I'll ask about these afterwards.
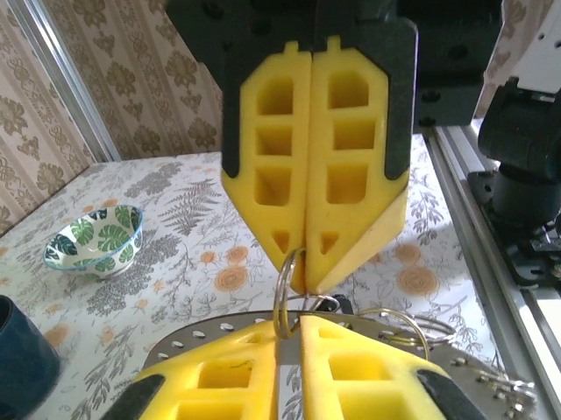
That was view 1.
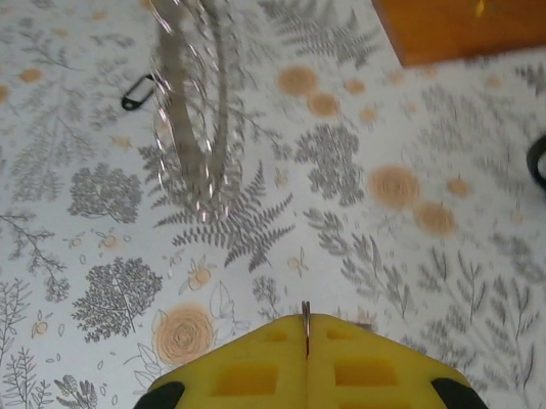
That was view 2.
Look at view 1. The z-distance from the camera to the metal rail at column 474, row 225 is 39.6 centimeters.
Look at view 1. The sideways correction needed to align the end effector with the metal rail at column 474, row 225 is 22.0 centimeters to the right.
